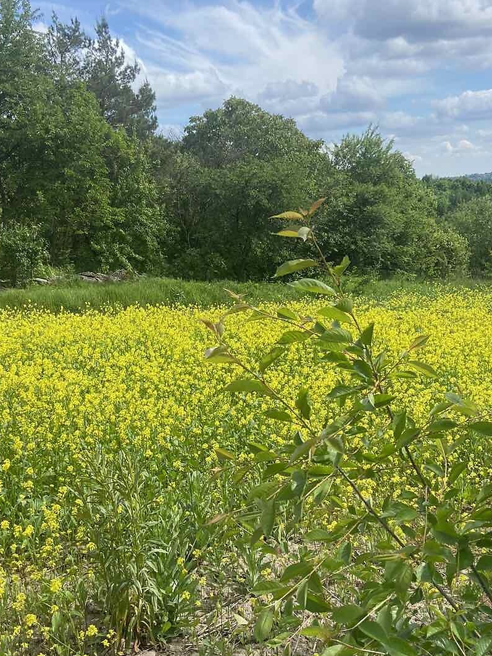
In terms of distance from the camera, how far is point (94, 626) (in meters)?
2.81

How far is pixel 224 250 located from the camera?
26.2 meters

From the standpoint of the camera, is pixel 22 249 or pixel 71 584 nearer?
pixel 71 584

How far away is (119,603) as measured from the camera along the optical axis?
3052 mm

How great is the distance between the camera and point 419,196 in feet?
121

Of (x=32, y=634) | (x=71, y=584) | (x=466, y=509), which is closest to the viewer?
(x=466, y=509)

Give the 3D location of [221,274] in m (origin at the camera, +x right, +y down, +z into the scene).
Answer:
(-1.08, -2.29, 25.85)

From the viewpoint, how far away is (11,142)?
26.1 meters

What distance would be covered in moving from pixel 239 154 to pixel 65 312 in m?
27.1

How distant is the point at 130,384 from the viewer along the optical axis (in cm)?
697

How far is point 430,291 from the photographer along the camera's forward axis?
19682 millimetres

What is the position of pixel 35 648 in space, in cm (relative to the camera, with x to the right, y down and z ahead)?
(-112, 171, 305)

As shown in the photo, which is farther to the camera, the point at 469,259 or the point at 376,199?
the point at 469,259

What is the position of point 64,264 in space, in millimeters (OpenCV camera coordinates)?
(-7448, -2593, 24228)

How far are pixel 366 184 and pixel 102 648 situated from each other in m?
25.7

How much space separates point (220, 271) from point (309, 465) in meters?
24.9

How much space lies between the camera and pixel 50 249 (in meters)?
25.3

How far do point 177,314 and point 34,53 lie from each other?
20.8 metres

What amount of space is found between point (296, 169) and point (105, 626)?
2338 cm

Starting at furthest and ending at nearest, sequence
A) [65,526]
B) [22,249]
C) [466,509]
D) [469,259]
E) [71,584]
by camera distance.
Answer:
[469,259]
[22,249]
[65,526]
[71,584]
[466,509]

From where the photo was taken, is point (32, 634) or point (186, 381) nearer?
point (32, 634)

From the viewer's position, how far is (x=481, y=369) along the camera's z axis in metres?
8.05

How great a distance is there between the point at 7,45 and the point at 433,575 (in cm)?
3079
